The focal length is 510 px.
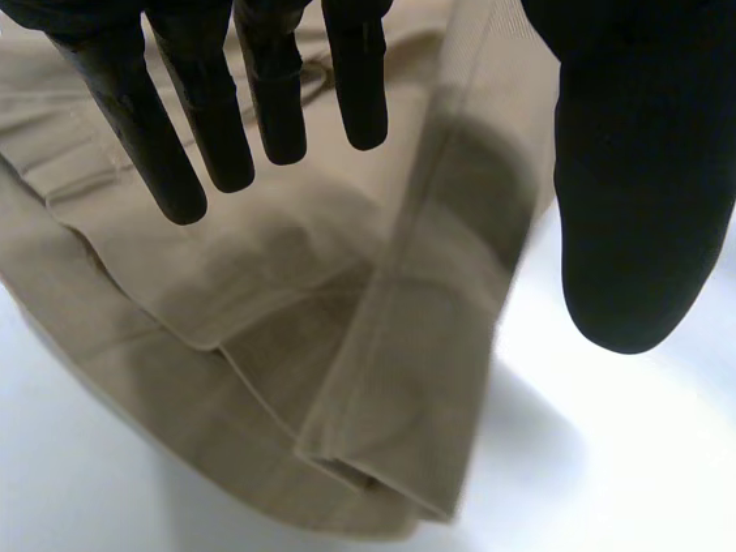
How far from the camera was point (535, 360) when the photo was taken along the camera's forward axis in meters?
0.31

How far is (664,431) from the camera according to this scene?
0.29m

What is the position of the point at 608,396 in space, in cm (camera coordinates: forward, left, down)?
(30.0, -14.2, 7.1)

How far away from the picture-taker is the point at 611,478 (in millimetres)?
272

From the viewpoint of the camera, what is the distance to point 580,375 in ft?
1.01

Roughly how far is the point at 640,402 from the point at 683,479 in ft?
0.15

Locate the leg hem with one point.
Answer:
(376, 461)

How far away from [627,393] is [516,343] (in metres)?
0.07

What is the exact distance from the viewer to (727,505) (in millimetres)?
263

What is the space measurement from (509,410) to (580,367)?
0.06m

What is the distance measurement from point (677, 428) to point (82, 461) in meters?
0.34

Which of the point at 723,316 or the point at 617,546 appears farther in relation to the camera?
the point at 723,316

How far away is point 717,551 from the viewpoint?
0.818 ft

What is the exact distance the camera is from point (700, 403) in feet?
0.97

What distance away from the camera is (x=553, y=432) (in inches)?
11.31

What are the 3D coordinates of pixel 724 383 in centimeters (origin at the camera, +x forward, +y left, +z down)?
(30.4, -21.4, 6.4)
